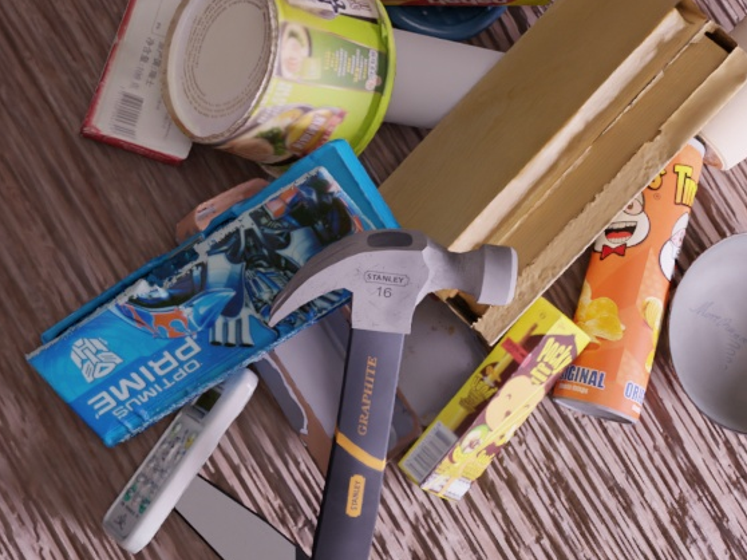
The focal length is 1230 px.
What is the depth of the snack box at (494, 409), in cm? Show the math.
Edges: (567, 316), (423, 490)
Actual size parallel to the image plane ≈ 15.4 cm
Size in the image = √((567 - 423)² + (490 - 316)²) = 226 px
Distance from the camera = focal length × actual size / size in the image = 1230 × 15.4 / 226 = 83.8 cm
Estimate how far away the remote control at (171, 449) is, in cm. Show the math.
Edges: (245, 368), (120, 545)
Actual size parallel to the image plane ≈ 14.3 cm
Size in the image = √((245 - 120)² + (545 - 368)²) = 217 px
Distance from the camera = focal length × actual size / size in the image = 1230 × 14.3 / 217 = 81.1 cm
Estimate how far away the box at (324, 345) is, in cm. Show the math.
Edges: (191, 210), (424, 429)
Actual size parallel to the image plane ≈ 22.3 cm
Size in the image = √((424 - 191)² + (429 - 210)²) = 320 px
Distance from the camera = focal length × actual size / size in the image = 1230 × 22.3 / 320 = 85.7 cm
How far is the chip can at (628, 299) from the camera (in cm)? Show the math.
Edges: (689, 141), (617, 422)
Actual size parallel to the image plane ≈ 21.4 cm
Size in the image = √((689 - 617)² + (422 - 141)²) = 290 px
Distance from the camera = focal length × actual size / size in the image = 1230 × 21.4 / 290 = 90.8 cm
